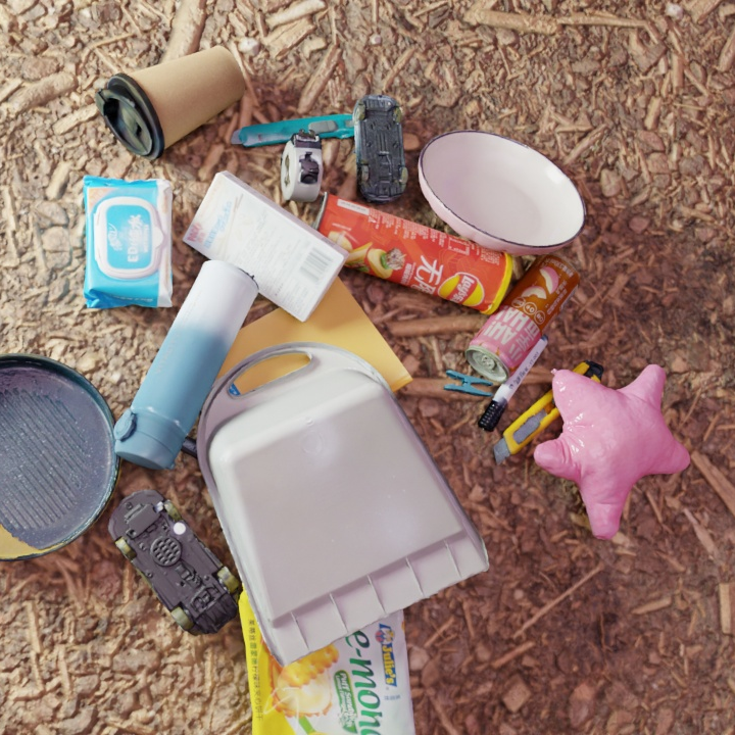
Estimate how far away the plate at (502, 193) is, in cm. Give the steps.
Opposite edges: (420, 155), (581, 231)
True size across the line of sight ≈ 19.5 cm
Size in the image = √((581 - 420)² + (231 - 155)²) = 178 px
Focal length ≈ 940 px
Distance from the camera = focal length × true size / size in the image = 940 × 19.5 / 178 = 103.0 cm
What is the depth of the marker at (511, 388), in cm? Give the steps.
Opposite edges: (541, 336), (483, 430)
True size across the line of sight ≈ 12.1 cm
Size in the image = √((541 - 483)² + (430 - 336)²) = 110 px
Distance from the camera = focal length × true size / size in the image = 940 × 12.1 / 110 = 103.4 cm
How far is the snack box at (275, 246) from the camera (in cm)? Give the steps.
Opposite edges: (201, 201), (328, 288)
True size across the line of sight ≈ 15.9 cm
Size in the image = √((328 - 201)² + (288 - 201)²) = 154 px
Distance from the camera = focal length × true size / size in the image = 940 × 15.9 / 154 = 97.1 cm
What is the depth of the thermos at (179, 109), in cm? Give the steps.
Opposite edges: (114, 134), (229, 51)
True size across the line of sight ≈ 14.9 cm
Size in the image = √((229 - 114)² + (134 - 51)²) = 142 px
Distance from the camera = focal length × true size / size in the image = 940 × 14.9 / 142 = 98.6 cm
